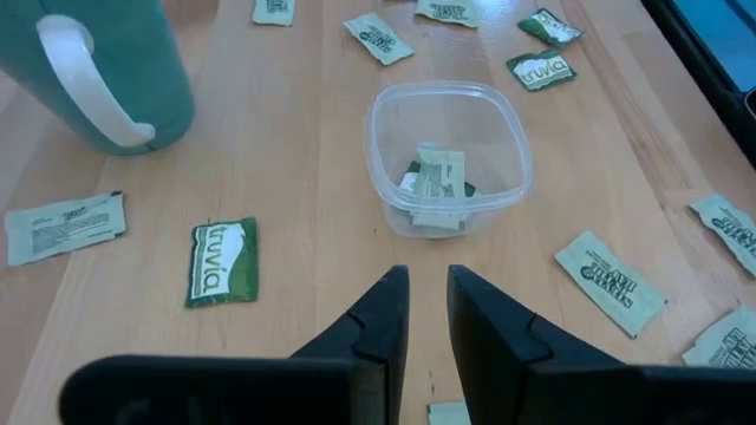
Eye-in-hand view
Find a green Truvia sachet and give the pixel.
(x=219, y=260)
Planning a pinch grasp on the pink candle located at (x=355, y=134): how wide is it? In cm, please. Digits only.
No pink candle visible
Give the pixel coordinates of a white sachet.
(x=65, y=224)
